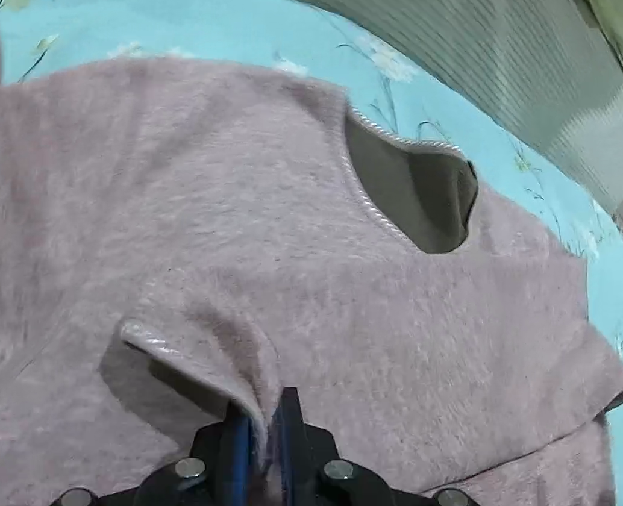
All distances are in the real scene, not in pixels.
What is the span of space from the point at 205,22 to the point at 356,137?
145 mm

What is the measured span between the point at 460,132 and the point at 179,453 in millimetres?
382

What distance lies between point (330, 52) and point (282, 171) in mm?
164

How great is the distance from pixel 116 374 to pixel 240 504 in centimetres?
6.7

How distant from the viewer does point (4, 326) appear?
0.092 m

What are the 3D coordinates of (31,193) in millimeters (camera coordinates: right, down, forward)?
(-108, -28, 115)

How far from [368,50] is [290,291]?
0.916 ft

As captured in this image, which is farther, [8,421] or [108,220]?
[108,220]

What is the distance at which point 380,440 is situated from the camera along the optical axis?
5.71 inches

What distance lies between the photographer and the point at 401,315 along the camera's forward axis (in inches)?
7.21

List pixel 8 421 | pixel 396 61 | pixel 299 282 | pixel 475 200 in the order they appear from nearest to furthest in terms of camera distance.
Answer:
pixel 8 421, pixel 299 282, pixel 475 200, pixel 396 61

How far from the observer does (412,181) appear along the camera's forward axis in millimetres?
262

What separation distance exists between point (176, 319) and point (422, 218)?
7.48 inches

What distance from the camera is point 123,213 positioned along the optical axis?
0.464ft

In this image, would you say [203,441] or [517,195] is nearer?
[203,441]

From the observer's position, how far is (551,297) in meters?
0.282

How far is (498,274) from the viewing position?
25.3 centimetres

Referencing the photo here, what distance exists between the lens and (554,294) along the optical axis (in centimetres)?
28.6

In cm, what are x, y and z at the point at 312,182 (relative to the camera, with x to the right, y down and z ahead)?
(0.1, -3.9, 20.7)

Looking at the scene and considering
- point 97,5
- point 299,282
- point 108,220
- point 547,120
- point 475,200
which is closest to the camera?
point 108,220

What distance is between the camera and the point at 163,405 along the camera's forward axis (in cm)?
10.9

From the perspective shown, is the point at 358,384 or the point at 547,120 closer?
the point at 358,384

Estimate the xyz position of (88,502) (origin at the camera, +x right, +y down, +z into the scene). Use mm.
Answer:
(-45, 51, 54)
